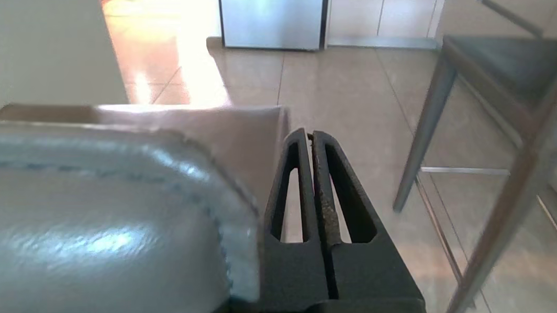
dist the surface at <20, 49> to the surface at <422, 232>?
1.13 m
Compute the depth of the surface at <348, 42> in camera coordinates.
2.21 m
How far from the camera would you say the surface at <20, 49> is?
0.68 m
In terms of depth, which comes first from the camera: the surface at <430, 222> or the surface at <459, 152>?
the surface at <430, 222>
